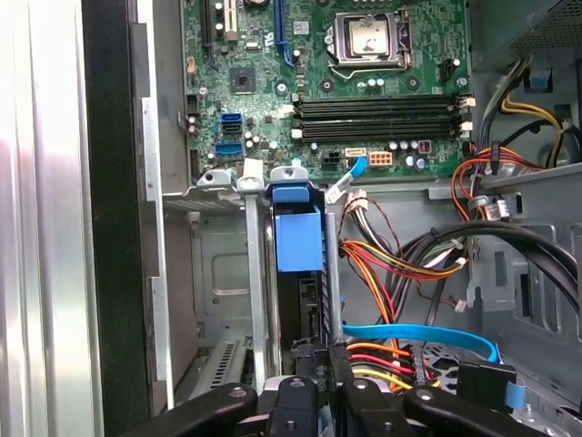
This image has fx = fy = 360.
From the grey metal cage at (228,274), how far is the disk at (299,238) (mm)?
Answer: 170
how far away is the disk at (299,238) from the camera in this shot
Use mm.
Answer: 168
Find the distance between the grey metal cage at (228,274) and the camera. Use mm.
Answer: 322
